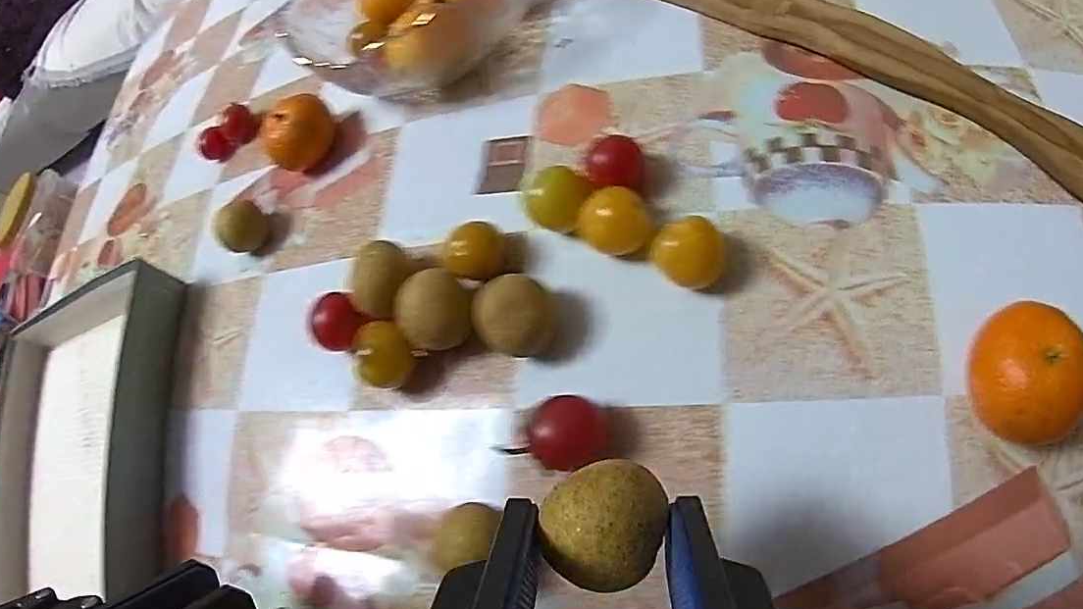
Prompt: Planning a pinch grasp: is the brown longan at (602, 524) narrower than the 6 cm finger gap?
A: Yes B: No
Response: A: Yes

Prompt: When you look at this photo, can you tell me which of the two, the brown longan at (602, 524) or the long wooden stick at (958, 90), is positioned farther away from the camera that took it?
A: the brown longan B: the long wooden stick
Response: B: the long wooden stick

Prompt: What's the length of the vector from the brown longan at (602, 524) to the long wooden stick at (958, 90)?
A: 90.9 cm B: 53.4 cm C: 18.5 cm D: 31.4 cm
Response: C: 18.5 cm

